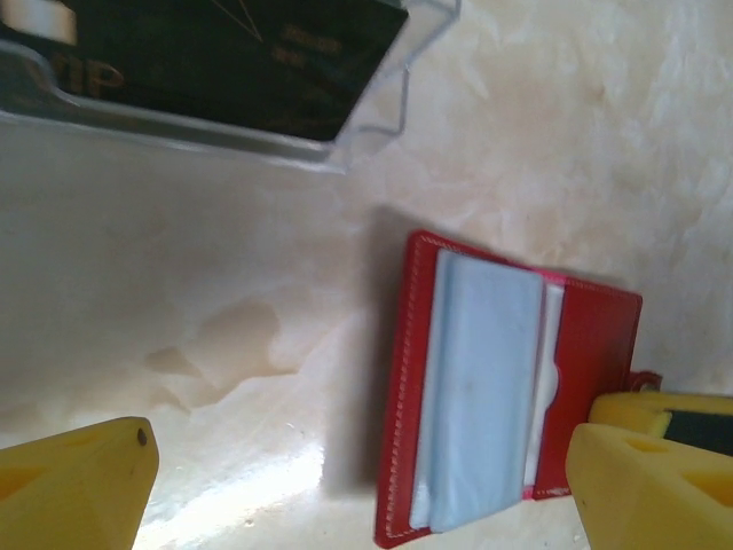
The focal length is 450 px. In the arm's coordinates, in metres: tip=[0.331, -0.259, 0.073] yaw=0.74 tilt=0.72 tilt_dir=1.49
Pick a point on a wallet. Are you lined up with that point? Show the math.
Wallet: pixel (507, 346)
Going straight down, the gripper lands at: (264, 388)
Error right in the image ≈ 0.092 m
Error up in the image ≈ 0.009 m
Image right, in the arm's axes = (cos(yaw), sin(yaw)) = (cos(0.74), sin(0.74)) = (0.738, 0.674)
Image up, in the arm's axes = (-sin(yaw), cos(yaw)) = (-0.674, 0.738)
Move = error right × image right + error up × image up = 0.092 × (0.738, 0.674) + 0.009 × (-0.674, 0.738) = (0.062, 0.069) m
Goal = tip + move = (0.331, -0.259) + (0.062, 0.069) = (0.393, -0.190) m
Length of the move = √(0.062² + 0.069²) = 0.093 m
Lined up (within 0.02 m)? 0.093 ≥ 0.02, so no
